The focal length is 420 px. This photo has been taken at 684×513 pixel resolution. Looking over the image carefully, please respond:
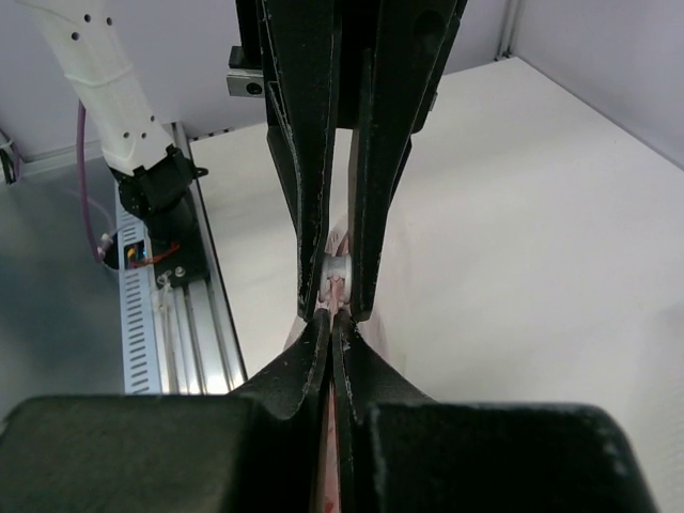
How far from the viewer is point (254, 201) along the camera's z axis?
0.65 metres

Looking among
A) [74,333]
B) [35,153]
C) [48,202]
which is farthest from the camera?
[35,153]

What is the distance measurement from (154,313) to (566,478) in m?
0.56

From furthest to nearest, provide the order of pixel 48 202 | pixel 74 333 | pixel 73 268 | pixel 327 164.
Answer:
pixel 48 202 > pixel 73 268 > pixel 74 333 > pixel 327 164

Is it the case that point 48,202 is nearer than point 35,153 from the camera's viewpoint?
Yes

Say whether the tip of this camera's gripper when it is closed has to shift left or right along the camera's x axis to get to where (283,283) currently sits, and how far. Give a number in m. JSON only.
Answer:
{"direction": "left", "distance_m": 0.072}

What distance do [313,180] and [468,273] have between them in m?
0.46

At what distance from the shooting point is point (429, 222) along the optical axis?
0.60 m

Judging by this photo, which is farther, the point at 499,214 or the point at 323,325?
the point at 499,214

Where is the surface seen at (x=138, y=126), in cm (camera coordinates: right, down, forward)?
(-22.0, -14.4, 44.9)

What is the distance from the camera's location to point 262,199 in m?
0.66

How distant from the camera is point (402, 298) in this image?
0.52m

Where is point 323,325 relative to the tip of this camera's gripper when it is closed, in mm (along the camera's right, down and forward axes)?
(-2, -1, -26)

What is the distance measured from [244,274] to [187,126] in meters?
0.42

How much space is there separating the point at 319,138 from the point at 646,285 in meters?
0.56

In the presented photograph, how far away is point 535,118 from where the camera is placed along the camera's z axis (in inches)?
29.38

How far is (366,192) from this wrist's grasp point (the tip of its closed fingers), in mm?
53

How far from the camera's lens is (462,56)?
0.93 metres

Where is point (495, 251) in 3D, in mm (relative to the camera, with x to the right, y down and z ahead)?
(205, -11, 557)

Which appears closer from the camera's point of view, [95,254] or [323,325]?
[323,325]

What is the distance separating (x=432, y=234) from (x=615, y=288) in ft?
0.77

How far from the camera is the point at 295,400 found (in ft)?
0.24

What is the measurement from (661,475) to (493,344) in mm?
183

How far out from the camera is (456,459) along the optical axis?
31mm

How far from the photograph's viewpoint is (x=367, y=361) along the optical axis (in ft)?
0.31

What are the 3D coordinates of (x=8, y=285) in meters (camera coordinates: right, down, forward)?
(-0.464, 0.036, 0.575)

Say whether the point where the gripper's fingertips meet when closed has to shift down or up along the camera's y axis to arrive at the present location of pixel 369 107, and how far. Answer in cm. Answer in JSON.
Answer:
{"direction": "up", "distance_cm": 6.0}
